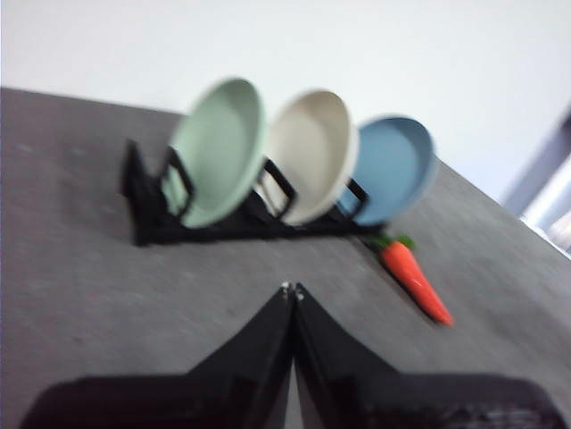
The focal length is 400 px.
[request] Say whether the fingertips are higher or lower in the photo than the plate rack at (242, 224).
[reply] lower
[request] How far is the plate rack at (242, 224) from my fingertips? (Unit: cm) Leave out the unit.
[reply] 43.1
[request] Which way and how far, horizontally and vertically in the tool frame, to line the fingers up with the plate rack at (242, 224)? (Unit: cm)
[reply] left by 6.9 / down by 13.6
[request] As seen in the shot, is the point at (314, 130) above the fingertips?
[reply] yes
